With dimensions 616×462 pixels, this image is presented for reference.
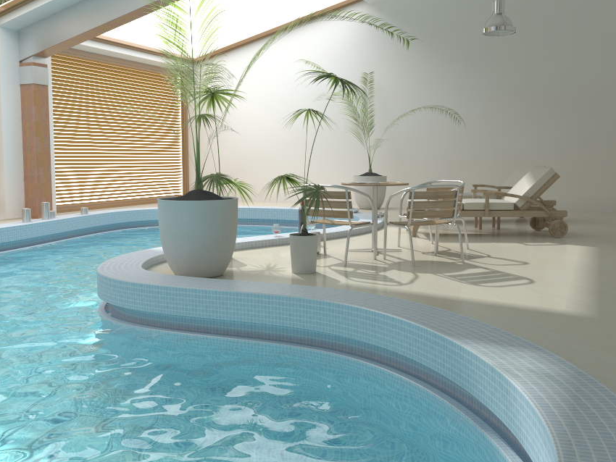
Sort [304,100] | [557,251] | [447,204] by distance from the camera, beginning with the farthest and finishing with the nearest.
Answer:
[304,100] > [557,251] > [447,204]

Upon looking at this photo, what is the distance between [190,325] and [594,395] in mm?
2951

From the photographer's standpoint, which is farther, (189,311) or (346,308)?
(189,311)

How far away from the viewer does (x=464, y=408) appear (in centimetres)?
314

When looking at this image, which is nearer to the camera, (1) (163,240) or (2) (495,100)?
(1) (163,240)

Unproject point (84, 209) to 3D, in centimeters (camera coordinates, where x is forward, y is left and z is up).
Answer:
(1050, 362, 35)

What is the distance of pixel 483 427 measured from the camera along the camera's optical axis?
2.92 m

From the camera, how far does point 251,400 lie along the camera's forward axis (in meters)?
3.30

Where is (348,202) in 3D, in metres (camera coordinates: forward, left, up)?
(5.85, -0.37, 0.26)

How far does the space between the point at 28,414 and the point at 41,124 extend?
8456 millimetres

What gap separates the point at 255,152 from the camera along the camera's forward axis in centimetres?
1448

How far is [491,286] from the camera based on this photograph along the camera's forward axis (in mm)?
4868

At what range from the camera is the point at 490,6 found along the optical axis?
12.1 metres

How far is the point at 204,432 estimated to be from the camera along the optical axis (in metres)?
2.92

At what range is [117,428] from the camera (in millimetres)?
2982

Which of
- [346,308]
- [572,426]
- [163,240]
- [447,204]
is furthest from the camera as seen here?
[447,204]

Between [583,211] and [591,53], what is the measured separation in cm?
286

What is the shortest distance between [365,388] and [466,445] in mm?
791

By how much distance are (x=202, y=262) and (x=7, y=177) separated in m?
6.69

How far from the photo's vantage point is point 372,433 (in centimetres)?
290

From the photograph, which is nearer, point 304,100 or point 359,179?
point 359,179

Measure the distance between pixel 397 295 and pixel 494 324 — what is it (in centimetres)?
95

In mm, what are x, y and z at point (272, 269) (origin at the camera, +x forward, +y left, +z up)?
(5701, 310, -335)
